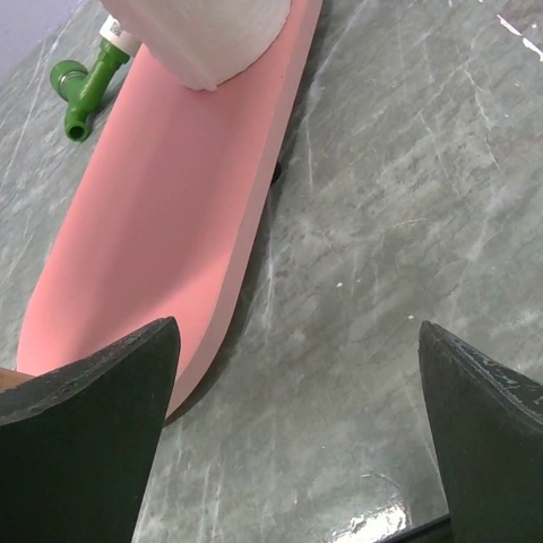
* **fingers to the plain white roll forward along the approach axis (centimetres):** 22.6
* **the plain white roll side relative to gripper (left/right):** left
